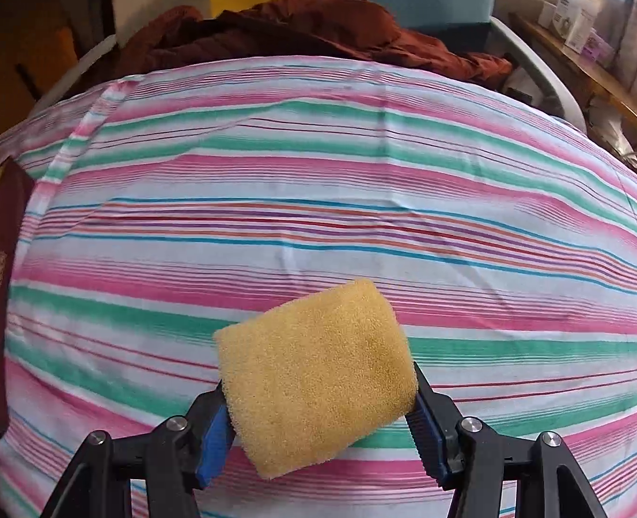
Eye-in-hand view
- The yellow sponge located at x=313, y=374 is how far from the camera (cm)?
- 9.0 cm
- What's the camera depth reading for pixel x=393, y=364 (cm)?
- 9.2 cm
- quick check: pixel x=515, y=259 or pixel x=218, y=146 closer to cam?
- Pixel x=515, y=259
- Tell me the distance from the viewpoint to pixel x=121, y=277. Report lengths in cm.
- 14.9 cm
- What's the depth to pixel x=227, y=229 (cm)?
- 16.2 cm
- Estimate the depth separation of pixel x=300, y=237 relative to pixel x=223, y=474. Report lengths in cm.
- 5.6 cm
